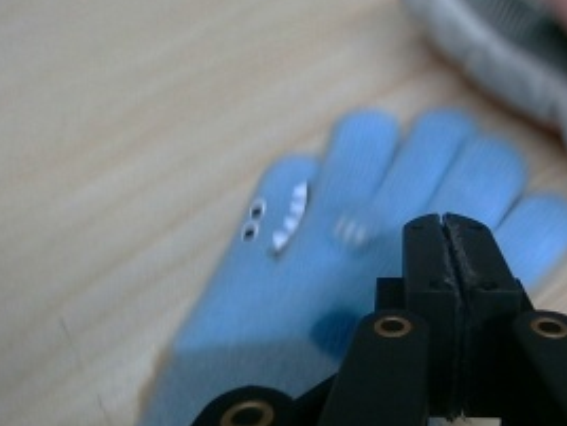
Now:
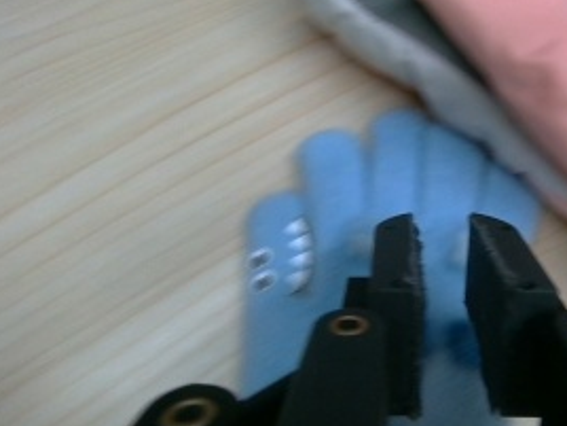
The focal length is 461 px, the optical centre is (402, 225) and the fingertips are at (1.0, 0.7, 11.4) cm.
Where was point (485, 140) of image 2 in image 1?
out of view
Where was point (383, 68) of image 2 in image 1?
[519, 105]
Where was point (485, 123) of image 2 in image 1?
out of view
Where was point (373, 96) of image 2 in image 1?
[497, 130]
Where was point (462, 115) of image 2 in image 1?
out of view
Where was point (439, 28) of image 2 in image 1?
out of view
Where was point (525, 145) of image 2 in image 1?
out of view
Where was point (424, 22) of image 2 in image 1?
out of view
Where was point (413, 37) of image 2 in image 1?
[559, 72]
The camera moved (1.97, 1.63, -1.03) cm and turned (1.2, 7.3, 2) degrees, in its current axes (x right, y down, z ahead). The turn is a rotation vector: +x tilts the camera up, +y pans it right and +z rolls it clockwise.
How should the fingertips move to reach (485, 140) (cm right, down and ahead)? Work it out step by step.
Same point in image 1: out of view, so can't triangulate
Estimated depth ≈ 13.1 cm
Right of the camera = (x - centre x) · depth / focal length = (485 - 402) · 13.1 / 461 = 2.4 cm
Down from the camera = (y - centre y) · depth / focal length = (140 - 225) · 13.1 / 461 = -2.4 cm
From the fingertips = (right, down, depth) - fingertips = (2.4, -2.4, 13.1) - (1.0, 0.7, 11.4) = (1.4, -3.1, 1.7) cm
Between the fingers? no
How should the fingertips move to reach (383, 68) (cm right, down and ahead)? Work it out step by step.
Same point in image 1: (519, 105)
Lens distortion: small
With the camera's turn undone = (519, 105) rotated by (-1.2, -7.3, -2) degrees = (454, 115)
Disparity in x = 454 - 383 = 71 px
Pixels from centre = 454 - 402 = 52 px
Depth = (focal length · move right - pixels from centre · move ahead) / disparity = (461 · 1.97 - 52 · (-1.03)) / 71 = (908.17 - (-53.56)) / 71 = 961.73 / 71 = 13.5 cm
Right of the camera = (x - centre x) · depth / focal length = (383 - 402) · 13.5 / 461 = -0.6 cm
Down from the camera = (y - centre y) · depth / focal length = (68 - 225) · 13.5 / 461 = -4.6 cm
From the fingertips = (right, down, depth) - fingertips = (-0.6, -4.6, 13.5) - (1.0, 0.7, 11.4) = (-1.6, -5.3, 2.1) cm
Between the fingers? no
